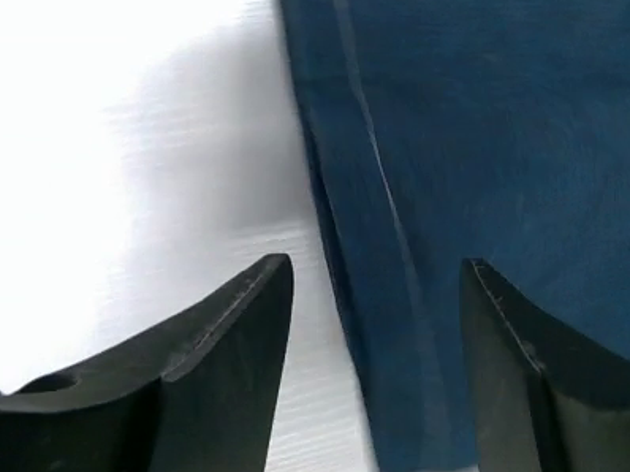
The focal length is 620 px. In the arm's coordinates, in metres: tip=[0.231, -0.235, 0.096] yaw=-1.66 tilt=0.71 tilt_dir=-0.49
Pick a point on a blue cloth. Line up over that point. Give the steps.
Blue cloth: at (600, 41)
Spot straight below the gripper: (316, 198)
Gap right in the picture ≈ 0.110 m
Gap up in the picture ≈ 0.054 m
Picture right, in the arm's axes = (cos(yaw), sin(yaw)) = (cos(-1.66), sin(-1.66)) = (-0.089, -0.996)
Picture up, in the arm's axes = (-sin(yaw), cos(yaw)) = (0.996, -0.089)
Move = gap right × picture right + gap up × picture up = 0.110 × (-0.089, -0.996) + 0.054 × (0.996, -0.089) = (0.044, -0.114) m
Goal = tip + move = (0.231, -0.235) + (0.044, -0.114) = (0.275, -0.349) m
Length of the move = √(0.044² + (-0.114)²) = 0.122 m
Lined up before the move (within 0.02 m)? 0.122 ≥ 0.02, so no
